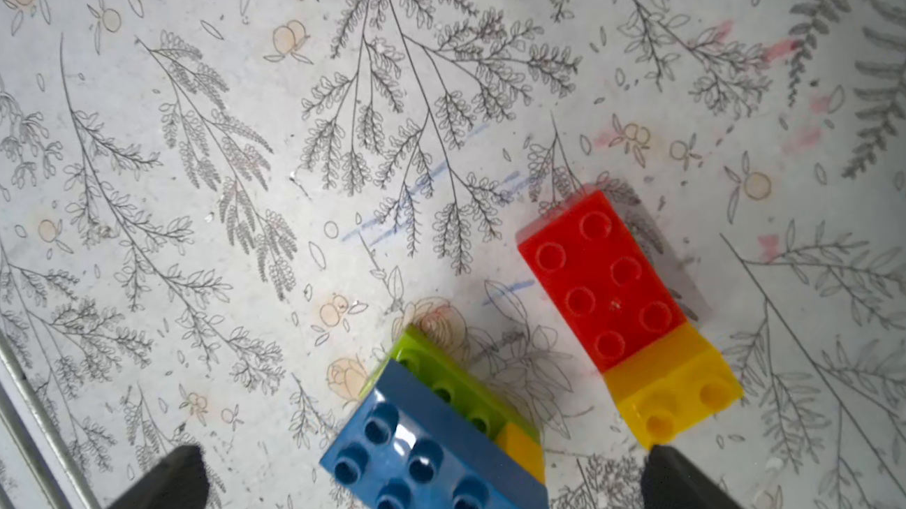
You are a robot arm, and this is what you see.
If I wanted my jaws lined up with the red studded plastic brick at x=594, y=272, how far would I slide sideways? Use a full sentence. The left/right displacement of the red studded plastic brick at x=594, y=272 relative to the tool tip is 54 millimetres to the right.
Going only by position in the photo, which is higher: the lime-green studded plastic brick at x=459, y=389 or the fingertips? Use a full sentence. The lime-green studded plastic brick at x=459, y=389 is higher in the photo.
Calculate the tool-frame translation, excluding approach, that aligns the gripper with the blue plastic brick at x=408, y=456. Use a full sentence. To center the blue plastic brick at x=408, y=456 on the tool axis, the gripper moves 5 millimetres to the left and 33 millimetres down.
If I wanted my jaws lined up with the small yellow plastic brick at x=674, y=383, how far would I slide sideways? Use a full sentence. The left/right displacement of the small yellow plastic brick at x=674, y=383 relative to the tool tip is 70 millimetres to the right.
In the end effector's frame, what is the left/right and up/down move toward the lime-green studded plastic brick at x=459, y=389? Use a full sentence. The in-plane displacement from the gripper axis to the lime-green studded plastic brick at x=459, y=389 amounts to 12 millimetres to the right and 45 millimetres down.
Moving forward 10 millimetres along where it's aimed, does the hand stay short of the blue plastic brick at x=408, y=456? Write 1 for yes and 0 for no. 1
